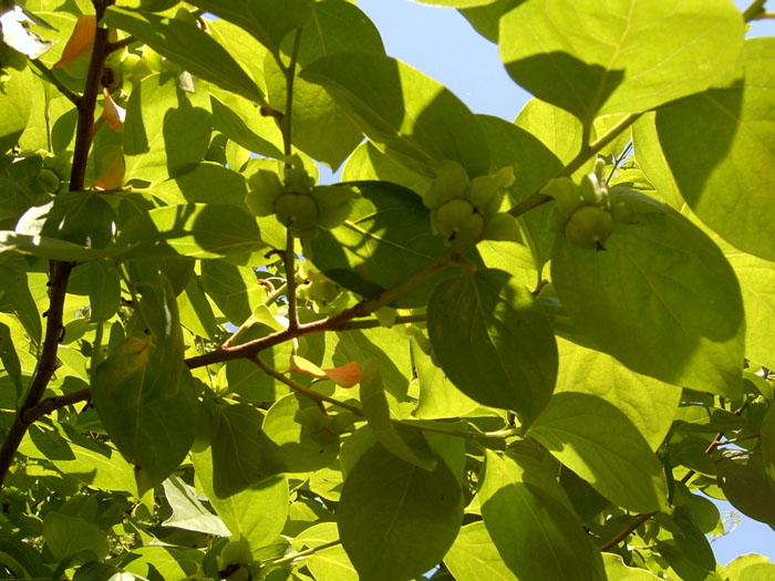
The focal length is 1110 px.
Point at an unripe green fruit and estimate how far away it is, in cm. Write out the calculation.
Location: (589, 227)
Edge pixels: (566, 237), (611, 218)
Apparent span = sqrt((611 - 566)^2 + (237 - 218)^2) = 49 px
Physical span ≈ 2.1 cm
Depth = focal length * physical span / apparent span = 1110 * 2.1 / 49 = 47.6 cm
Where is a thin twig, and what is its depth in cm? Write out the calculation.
Location: (326, 323)
Edge pixels: (190, 367), (456, 255)
Apparent span = sqrt((456 - 190)^2 + (367 - 255)^2) = 289 px
Physical span ≈ 14.7 cm
Depth = focal length * physical span / apparent span = 1110 * 14.7 / 289 = 56.5 cm
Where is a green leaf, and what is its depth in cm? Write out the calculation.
Location: (655, 298)
Edge pixels: (558, 236), (740, 377)
Apparent span = sqrt((740 - 558)^2 + (377 - 236)^2) = 230 px
Physical span ≈ 10.5 cm
Depth = focal length * physical span / apparent span = 1110 * 10.5 / 230 = 50.7 cm
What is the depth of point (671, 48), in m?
0.463
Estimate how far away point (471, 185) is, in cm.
50.0
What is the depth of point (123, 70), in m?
0.721
